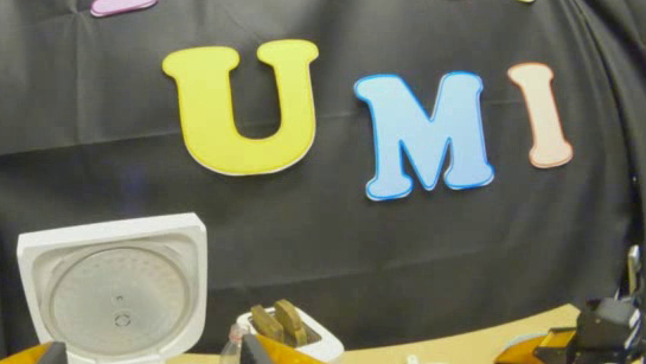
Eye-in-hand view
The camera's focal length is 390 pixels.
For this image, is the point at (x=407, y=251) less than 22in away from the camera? No.
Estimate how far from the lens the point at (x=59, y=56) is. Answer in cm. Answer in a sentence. The distance from the camera to the point at (x=59, y=56) is 78.4cm.
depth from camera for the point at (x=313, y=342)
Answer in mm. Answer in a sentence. The camera sees the point at (x=313, y=342) at a depth of 642mm.
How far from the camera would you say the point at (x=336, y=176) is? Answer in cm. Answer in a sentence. In camera coordinates, the point at (x=336, y=176) has a depth of 93.5cm.
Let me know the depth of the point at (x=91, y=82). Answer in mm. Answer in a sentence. Looking through the camera, the point at (x=91, y=82) is about 804mm away.
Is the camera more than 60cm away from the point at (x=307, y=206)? Yes.
